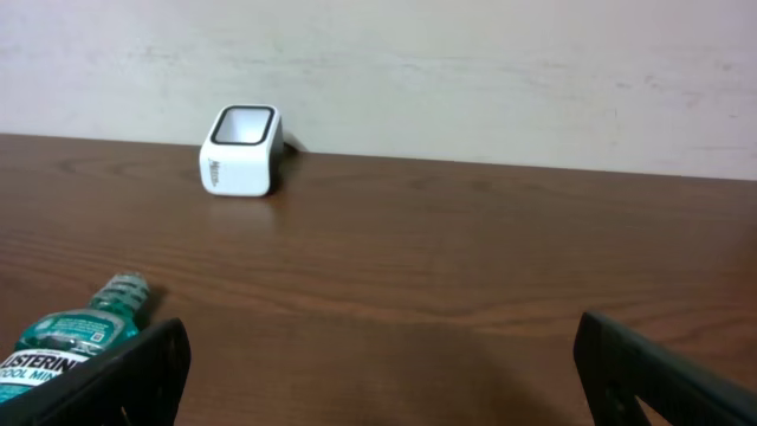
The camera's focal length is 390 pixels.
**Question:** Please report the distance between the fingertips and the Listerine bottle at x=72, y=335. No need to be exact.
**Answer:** 25 centimeters.

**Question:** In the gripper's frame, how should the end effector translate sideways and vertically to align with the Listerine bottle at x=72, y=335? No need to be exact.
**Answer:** 19 centimeters left, 10 centimeters down.

